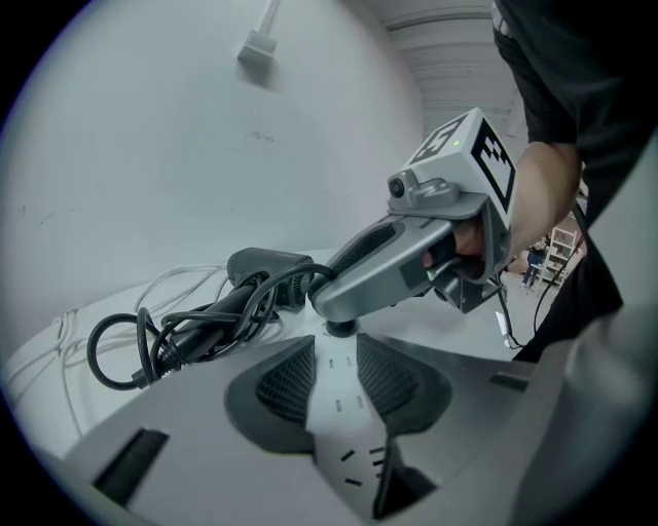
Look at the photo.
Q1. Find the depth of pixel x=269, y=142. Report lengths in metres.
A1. 0.333

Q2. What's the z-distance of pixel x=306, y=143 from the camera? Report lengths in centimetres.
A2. 41.5

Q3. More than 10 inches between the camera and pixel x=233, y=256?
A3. no

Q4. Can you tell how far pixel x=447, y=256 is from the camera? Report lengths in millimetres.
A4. 87

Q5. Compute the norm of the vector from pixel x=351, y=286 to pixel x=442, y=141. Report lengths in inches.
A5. 4.9

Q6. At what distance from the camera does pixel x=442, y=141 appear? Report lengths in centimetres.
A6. 8.1

